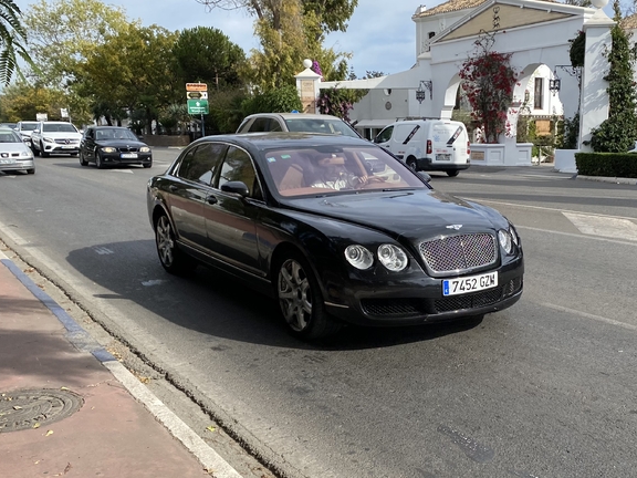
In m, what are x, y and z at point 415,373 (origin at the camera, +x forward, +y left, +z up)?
(4.69, -0.66, -0.92)

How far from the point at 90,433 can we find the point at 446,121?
63.9 ft

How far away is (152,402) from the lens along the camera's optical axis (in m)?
4.22

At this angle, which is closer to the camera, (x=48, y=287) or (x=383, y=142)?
(x=48, y=287)

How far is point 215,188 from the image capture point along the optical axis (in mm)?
6730

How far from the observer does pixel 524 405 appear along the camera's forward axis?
162 inches

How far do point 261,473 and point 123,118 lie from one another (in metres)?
70.6

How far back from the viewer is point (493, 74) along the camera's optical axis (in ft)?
91.5

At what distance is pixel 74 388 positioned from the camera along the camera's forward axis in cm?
443

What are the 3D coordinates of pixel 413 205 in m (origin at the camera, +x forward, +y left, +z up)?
(5.61, -0.77, 0.28)

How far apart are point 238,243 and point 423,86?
27327 millimetres

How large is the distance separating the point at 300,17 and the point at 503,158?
23.3m

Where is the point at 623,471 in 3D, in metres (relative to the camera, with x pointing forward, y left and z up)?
(3.36, -1.50, -1.14)

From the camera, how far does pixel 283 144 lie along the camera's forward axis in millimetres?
6537

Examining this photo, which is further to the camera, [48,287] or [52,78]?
[48,287]

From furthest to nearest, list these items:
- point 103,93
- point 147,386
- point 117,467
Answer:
point 103,93, point 147,386, point 117,467

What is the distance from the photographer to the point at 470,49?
95.3 feet

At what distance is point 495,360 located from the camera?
192 inches

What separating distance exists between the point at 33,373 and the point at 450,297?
2944 millimetres

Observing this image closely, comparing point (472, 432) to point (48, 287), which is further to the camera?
point (48, 287)

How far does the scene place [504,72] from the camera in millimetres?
27550

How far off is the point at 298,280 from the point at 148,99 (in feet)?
182

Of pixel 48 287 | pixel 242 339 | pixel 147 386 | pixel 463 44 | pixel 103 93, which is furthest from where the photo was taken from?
pixel 103 93
